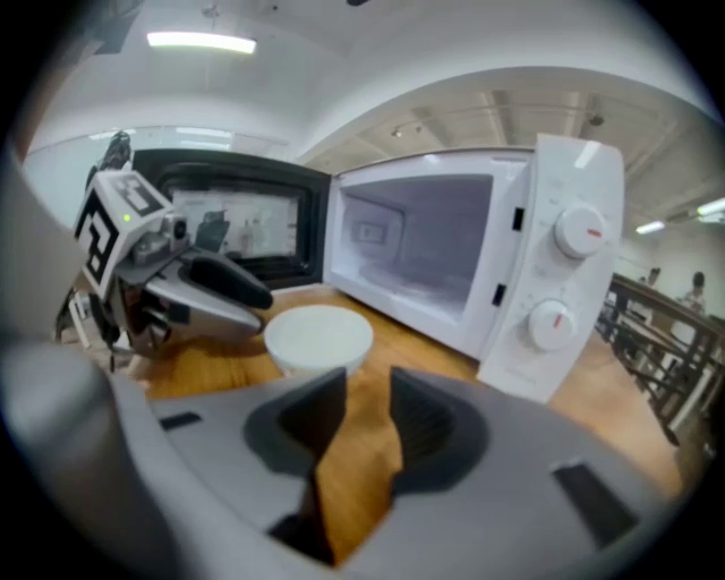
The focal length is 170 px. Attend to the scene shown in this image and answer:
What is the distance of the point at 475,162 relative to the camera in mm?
145

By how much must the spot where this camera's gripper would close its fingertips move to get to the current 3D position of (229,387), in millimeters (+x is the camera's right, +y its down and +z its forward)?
(-117, 41, 11)

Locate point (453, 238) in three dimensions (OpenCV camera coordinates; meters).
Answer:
(0.245, -0.131, 0.426)

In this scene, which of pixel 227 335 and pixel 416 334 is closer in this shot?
pixel 227 335

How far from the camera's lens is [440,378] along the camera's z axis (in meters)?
0.086

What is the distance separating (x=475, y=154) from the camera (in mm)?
142

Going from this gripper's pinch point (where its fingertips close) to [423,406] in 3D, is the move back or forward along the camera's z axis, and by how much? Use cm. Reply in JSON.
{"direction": "back", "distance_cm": 3.2}

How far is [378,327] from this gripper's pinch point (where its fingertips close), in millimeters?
162

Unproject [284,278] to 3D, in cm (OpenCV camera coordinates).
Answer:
(-16.1, -1.7, 32.6)

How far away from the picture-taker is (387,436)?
0.357ft

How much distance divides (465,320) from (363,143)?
466.2cm

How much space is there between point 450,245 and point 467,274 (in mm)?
94

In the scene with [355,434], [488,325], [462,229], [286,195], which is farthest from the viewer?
[462,229]

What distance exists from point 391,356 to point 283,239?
29.3 cm

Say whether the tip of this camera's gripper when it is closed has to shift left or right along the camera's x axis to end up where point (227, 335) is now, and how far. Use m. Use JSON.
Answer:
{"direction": "left", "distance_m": 0.101}

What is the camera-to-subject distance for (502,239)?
5.69 inches

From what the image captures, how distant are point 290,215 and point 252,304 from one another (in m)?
0.206

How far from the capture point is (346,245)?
414 mm

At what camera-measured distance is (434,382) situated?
3.25 inches

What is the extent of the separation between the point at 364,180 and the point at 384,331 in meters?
0.257

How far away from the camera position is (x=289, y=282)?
0.334m

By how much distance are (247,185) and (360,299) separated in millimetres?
287

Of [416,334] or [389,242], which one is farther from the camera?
[389,242]

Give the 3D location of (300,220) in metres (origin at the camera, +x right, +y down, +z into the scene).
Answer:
(-0.130, -0.135, 0.322)

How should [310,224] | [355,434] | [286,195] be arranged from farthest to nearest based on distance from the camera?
[310,224] → [286,195] → [355,434]

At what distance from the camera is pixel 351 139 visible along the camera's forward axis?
10.319 feet

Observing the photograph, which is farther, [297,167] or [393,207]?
[393,207]
